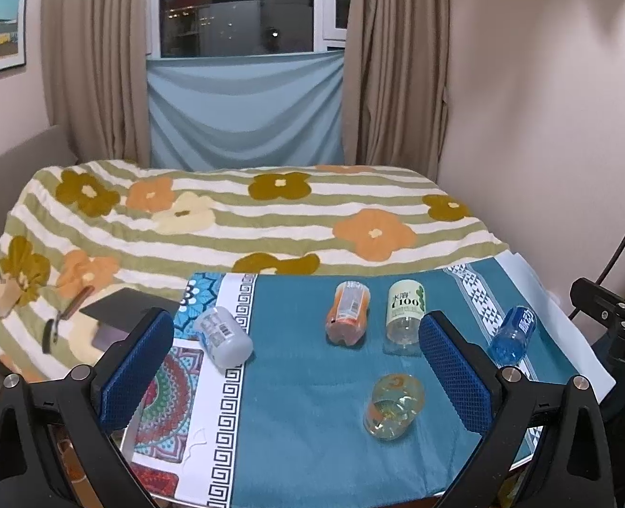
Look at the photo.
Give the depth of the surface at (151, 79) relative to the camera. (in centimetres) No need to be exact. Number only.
118
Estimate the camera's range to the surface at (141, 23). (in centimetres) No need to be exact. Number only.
89
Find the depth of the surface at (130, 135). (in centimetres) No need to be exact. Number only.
125
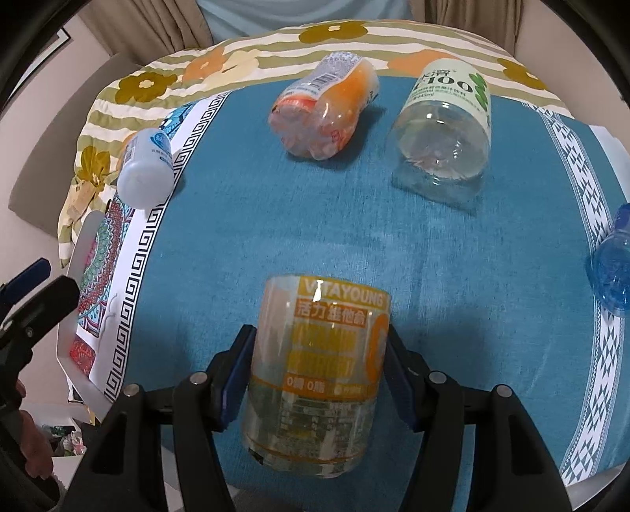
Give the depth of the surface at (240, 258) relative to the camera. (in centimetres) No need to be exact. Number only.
16
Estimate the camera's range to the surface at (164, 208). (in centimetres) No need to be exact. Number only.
20
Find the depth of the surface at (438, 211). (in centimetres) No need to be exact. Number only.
14
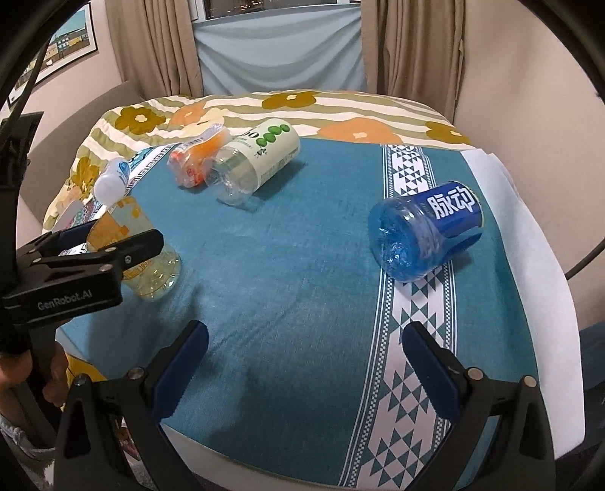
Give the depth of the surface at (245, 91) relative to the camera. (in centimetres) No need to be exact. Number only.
126
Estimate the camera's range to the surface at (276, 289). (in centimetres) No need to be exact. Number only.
18
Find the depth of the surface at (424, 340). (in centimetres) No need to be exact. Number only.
9
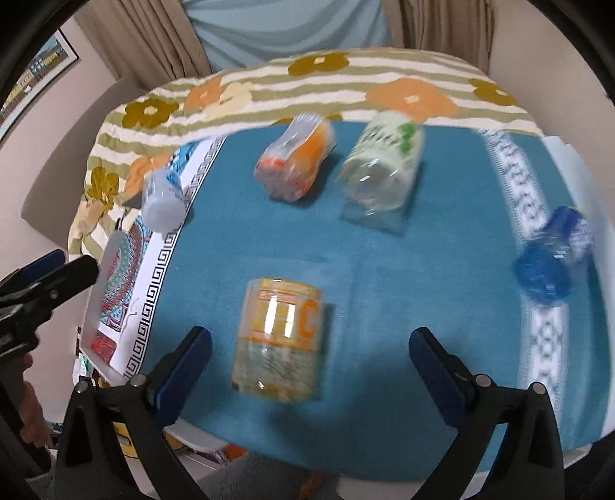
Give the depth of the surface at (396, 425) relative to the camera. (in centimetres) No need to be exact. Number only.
14
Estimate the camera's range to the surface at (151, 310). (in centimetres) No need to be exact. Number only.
24
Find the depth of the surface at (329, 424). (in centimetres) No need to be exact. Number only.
15
